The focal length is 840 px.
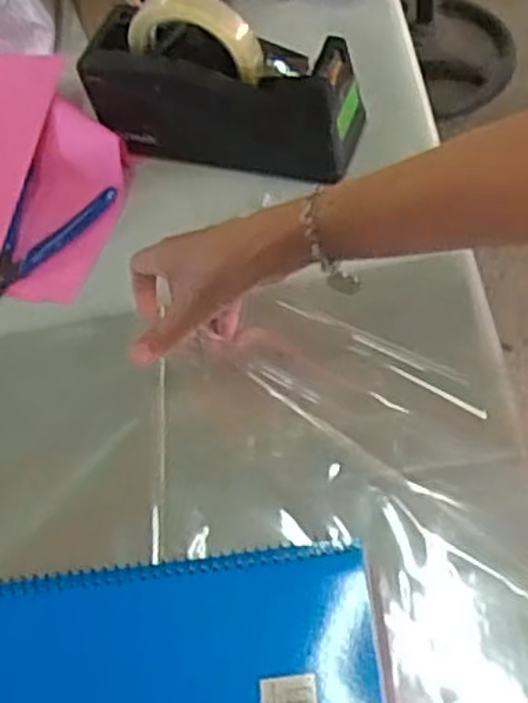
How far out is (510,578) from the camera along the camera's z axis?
482 millimetres

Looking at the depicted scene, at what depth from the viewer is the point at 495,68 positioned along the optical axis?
5.381ft

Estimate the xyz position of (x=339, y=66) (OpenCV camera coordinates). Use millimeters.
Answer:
(54, -201, 583)

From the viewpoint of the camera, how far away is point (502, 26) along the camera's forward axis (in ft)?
5.810

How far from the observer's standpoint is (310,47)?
73.5cm

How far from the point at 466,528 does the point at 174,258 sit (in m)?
0.236

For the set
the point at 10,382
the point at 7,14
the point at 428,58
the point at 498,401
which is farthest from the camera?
the point at 428,58

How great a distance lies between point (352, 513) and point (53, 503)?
194 mm

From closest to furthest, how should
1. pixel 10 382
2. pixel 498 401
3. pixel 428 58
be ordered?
1. pixel 498 401
2. pixel 10 382
3. pixel 428 58

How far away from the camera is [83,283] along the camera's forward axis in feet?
2.032

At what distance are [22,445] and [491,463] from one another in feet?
0.996

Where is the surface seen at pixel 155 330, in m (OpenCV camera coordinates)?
(-0.066, -0.013, 0.517)

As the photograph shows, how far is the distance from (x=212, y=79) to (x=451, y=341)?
251mm

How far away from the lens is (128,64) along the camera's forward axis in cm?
60.0

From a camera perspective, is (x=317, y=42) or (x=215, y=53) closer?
(x=215, y=53)

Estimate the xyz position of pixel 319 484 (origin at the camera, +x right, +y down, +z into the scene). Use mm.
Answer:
(35, 83, 533)

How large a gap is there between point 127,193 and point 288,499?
27.0 centimetres

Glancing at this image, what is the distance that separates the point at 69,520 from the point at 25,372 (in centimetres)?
10.8

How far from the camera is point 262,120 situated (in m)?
0.604

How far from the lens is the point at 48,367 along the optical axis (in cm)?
59.1

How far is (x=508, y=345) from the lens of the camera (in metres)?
1.419

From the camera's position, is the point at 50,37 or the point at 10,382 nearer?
the point at 10,382
